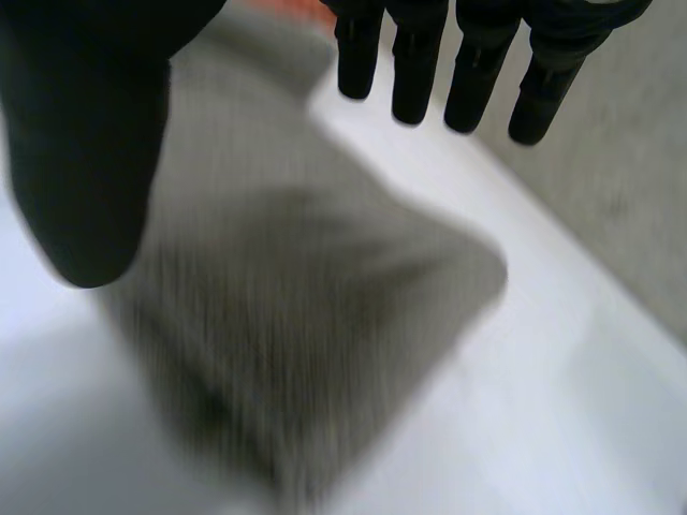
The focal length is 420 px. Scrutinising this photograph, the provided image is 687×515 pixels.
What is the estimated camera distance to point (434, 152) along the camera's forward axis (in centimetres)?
50.6

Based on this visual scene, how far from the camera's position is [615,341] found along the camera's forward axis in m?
0.431

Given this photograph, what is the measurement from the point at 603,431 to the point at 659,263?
414 mm

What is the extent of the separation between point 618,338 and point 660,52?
40.1 centimetres

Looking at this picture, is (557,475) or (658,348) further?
(658,348)

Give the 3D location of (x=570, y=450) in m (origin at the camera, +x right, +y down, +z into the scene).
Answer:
(0.141, 0.120, 0.256)

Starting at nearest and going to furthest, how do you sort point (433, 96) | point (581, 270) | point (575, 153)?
point (581, 270) < point (575, 153) < point (433, 96)

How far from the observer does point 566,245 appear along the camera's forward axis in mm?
591

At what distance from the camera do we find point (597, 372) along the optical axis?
35.2cm

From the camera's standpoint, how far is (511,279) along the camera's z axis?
0.381 meters

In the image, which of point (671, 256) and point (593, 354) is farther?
point (671, 256)

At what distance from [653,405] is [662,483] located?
0.335 feet

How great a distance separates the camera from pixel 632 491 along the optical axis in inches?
10.36

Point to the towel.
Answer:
(312, 323)

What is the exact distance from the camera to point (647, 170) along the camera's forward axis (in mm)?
585

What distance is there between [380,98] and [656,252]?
445mm

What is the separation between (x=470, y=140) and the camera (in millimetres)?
692

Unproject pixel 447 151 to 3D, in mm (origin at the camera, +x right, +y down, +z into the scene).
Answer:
(138, -132, 544)
